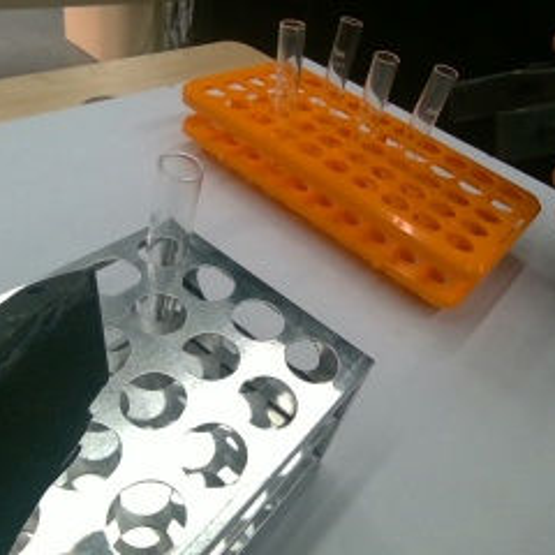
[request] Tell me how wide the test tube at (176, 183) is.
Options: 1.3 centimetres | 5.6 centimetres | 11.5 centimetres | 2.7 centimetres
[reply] 1.3 centimetres
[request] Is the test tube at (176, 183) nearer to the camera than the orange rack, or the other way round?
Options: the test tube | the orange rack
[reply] the test tube
